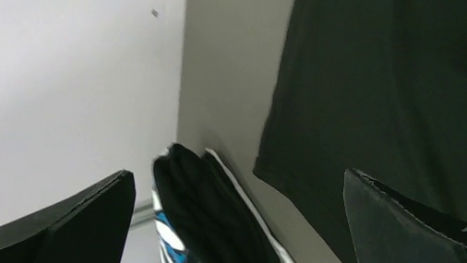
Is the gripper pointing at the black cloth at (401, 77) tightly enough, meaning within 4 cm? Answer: No
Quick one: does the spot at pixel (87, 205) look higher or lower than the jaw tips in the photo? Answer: Lower.
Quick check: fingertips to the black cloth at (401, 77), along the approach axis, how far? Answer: 2.8 in forward.
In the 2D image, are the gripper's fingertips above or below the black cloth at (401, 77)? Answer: Below.
